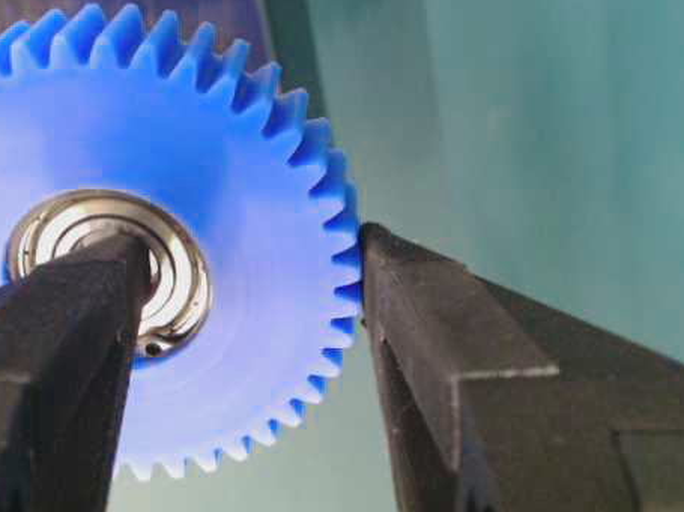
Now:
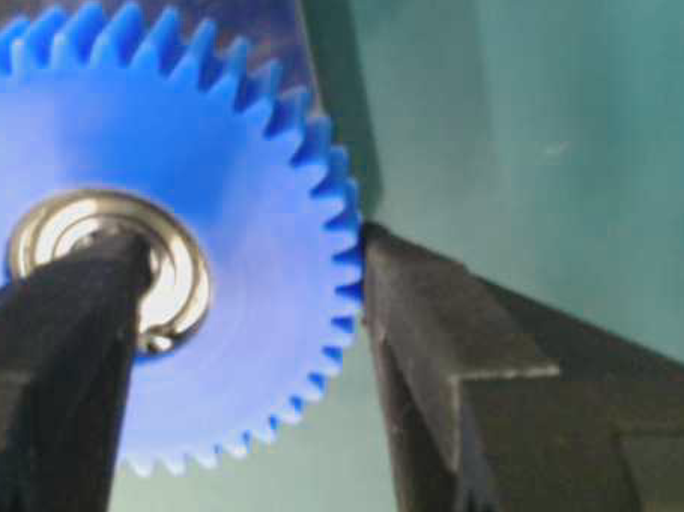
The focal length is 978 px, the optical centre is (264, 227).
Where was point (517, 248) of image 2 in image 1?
[461, 226]
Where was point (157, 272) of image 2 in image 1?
moved
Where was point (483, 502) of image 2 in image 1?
on the gripper
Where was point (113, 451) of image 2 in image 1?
on the gripper
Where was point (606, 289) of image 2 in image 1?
[544, 267]
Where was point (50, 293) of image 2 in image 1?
on the gripper
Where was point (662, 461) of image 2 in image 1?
on the gripper
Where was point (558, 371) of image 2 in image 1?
on the gripper
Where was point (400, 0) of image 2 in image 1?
out of view
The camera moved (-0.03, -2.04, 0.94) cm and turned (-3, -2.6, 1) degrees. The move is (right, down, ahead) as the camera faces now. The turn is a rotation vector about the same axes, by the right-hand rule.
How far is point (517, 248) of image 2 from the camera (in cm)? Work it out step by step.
Match in image 1: (461, 226)
Lens distortion: small
Without the rotation = (461, 226) rotated by (3, 2.6, -1) degrees = (507, 171)
Parallax in y = 171 - 248 = -77 px
Pixels from centre = 171 - 227 = -56 px
Depth = (focal length · move down - pixels from centre · move ahead) / parallax = (978 · (-2.04) - (-56) · 0.94) / (-77) = (-1995.12 - (-52.64)) / (-77) = -1942.48 / (-77) = 25.2 cm
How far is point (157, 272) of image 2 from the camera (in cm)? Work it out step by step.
Match in image 1: it moved, so can't triangulate
Estimated depth ≈ 15.8 cm
